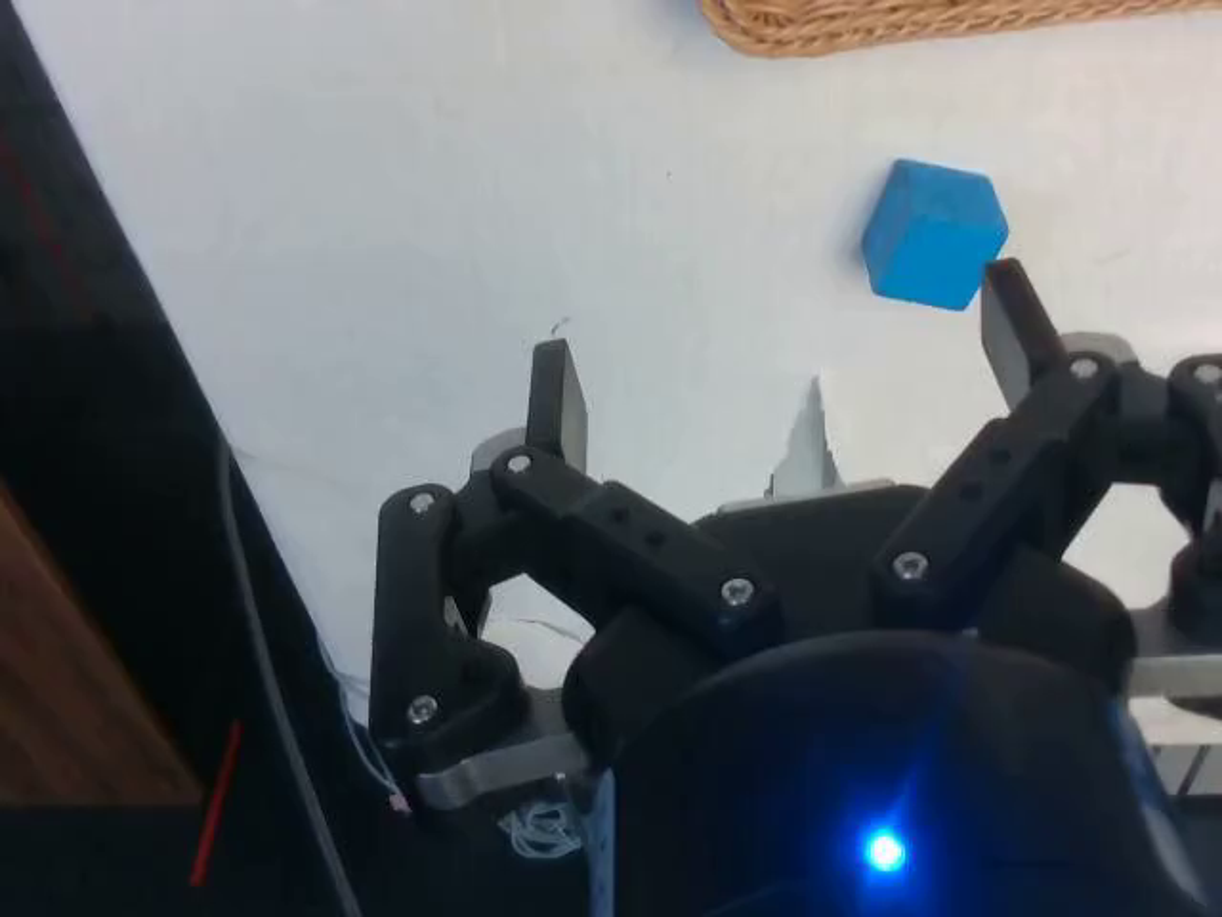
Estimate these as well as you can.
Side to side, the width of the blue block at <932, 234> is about 7.4 cm.
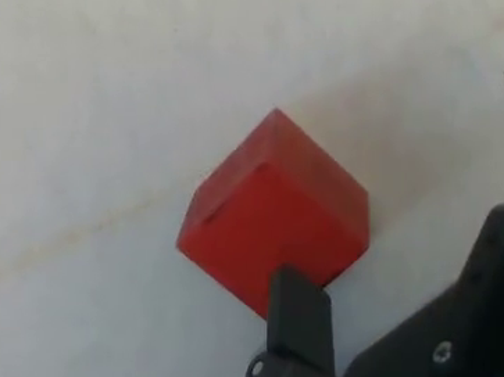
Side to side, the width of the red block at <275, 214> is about 6.5 cm.
